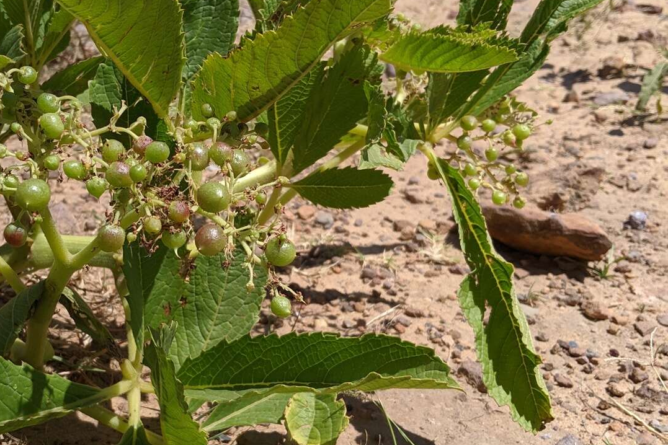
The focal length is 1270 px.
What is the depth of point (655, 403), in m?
0.70
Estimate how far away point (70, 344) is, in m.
0.72
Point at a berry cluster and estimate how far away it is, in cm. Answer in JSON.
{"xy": [5, 152], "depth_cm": 50.1}
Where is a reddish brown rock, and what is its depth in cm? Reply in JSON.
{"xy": [547, 233], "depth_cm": 80.4}
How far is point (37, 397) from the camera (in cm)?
55.3
